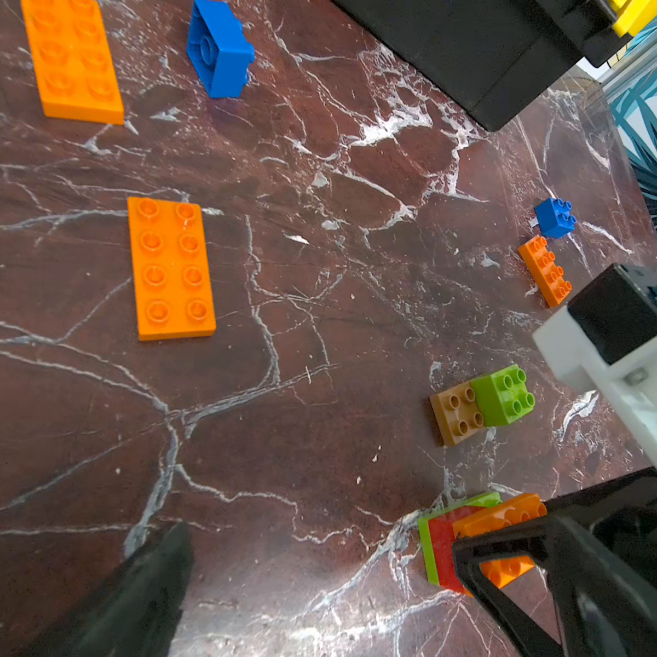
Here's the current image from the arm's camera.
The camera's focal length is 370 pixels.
How far away does the small blue brick at (221,53) sit from the point where this was shot? (in millimeters)
=> 200 mm.
Along the approach direction, how far is the lime green brick at (506,400) past the fingertips? (in millimeters)
=> 135 mm.
Aligning with the small blue brick at (221,53). Lateral correction? Vertical correction? (in millimeters)
=> Left 79 mm / up 122 mm.
Which way is the lime green brick at (506,400) from the gripper, left or right?
=> Right.
